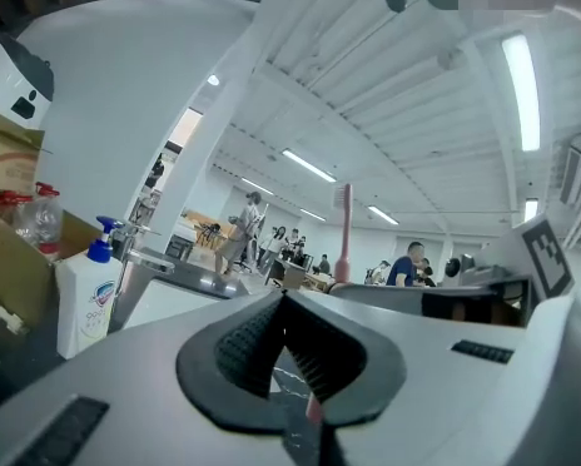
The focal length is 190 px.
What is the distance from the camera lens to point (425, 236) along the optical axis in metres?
4.063

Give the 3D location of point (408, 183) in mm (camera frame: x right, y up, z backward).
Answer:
(2049, 800, -2884)

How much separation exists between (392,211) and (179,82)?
4556mm

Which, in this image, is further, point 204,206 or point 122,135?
point 204,206

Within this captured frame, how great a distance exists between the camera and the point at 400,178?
274.7 cm

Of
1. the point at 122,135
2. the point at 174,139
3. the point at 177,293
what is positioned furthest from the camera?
the point at 174,139

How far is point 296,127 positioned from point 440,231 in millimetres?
4080

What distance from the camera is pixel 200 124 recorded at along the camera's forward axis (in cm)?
162.7

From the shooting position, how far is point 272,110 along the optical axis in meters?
2.381

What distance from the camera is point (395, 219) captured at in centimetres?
417.8

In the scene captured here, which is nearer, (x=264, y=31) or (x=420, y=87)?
(x=264, y=31)

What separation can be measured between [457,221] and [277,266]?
13.911 ft

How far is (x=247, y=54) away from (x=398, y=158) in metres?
2.443

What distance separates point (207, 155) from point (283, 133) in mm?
1641

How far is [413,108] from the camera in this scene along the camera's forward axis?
1549 millimetres

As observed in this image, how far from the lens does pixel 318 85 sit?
1.709 metres

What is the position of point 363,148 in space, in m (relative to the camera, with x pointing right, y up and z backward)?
(1.002, 1.118, -2.290)

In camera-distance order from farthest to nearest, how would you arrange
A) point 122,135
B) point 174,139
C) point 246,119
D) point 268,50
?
point 174,139, point 246,119, point 268,50, point 122,135

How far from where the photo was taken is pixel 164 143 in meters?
0.911

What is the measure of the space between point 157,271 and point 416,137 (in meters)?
2.788

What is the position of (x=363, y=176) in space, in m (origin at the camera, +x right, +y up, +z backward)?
(1.380, 1.040, -3.293)

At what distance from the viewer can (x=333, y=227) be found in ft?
16.291

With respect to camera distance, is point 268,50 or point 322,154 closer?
point 268,50
